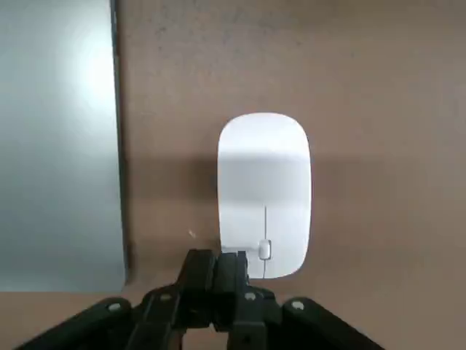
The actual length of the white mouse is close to 4 inches.
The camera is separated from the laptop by 7 inches.
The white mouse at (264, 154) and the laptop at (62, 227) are 6 inches apart.
